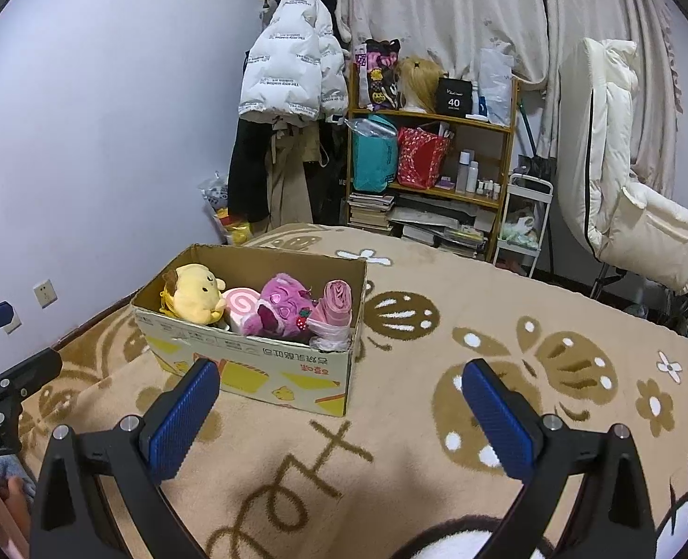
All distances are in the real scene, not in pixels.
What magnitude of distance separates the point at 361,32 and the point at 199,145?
0.952 m

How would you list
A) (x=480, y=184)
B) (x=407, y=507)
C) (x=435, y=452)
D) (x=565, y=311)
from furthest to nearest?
(x=480, y=184), (x=565, y=311), (x=435, y=452), (x=407, y=507)

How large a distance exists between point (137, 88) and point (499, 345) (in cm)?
139.6

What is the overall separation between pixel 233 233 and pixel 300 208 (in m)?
0.339

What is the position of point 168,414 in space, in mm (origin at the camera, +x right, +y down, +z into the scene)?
(-51, 40, 67)

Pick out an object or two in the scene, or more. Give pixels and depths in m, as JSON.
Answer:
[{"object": "rolled cloth", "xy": [338, 302], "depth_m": 0.222}, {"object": "box", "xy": [258, 365], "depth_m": 0.251}, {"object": "yellow plush", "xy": [195, 293], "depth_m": 0.291}, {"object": "swirl cushion", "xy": [239, 307], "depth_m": 0.342}, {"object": "pink plush", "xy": [281, 309], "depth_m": 0.236}, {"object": "blanket", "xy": [436, 459], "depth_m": 0.235}]

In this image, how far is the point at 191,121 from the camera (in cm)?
102.2

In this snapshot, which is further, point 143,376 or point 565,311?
point 565,311

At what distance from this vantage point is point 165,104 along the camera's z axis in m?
0.876

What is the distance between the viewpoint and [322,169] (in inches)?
50.95

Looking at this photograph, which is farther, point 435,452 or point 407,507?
point 435,452

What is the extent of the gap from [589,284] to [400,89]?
1.429 metres

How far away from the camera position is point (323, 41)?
850 millimetres

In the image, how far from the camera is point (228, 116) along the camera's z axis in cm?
117.1

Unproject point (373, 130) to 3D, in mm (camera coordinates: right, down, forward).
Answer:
(122, -602, 1061)

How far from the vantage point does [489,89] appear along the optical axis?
0.847m

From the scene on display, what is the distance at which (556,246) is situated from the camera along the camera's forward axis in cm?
117.5

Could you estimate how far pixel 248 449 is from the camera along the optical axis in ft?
0.787
